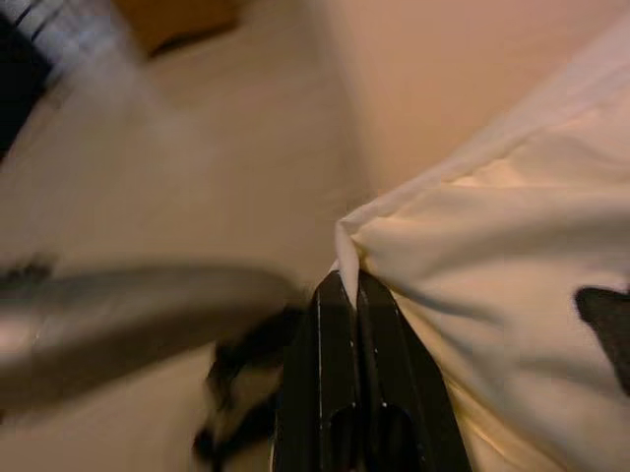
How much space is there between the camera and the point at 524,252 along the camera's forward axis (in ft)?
0.28

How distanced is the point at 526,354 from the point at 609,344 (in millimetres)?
14

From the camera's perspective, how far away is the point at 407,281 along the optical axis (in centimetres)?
9.2

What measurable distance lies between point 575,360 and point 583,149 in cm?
4.6

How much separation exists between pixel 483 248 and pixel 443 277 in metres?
0.01

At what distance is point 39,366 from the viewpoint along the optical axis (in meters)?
0.24

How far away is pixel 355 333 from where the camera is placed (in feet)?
0.26

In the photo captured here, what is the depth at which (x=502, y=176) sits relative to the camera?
0.313 feet

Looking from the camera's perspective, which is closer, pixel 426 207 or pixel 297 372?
pixel 297 372

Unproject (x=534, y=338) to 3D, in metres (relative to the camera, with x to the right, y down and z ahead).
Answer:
(0.041, 0.020, 0.075)

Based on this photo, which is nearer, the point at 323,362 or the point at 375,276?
the point at 323,362

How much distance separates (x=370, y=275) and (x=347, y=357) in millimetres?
21

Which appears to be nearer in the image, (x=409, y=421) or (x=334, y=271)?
(x=409, y=421)

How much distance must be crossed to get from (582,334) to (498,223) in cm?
2.7

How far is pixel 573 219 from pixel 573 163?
0.02 meters

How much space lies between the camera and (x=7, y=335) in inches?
9.34

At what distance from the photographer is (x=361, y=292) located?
85 mm

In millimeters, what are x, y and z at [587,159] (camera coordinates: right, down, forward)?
(59, -16, 87)

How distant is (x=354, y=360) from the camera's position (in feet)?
0.24

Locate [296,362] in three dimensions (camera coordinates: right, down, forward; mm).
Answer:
(-4, 25, 74)

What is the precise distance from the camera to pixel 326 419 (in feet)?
0.21
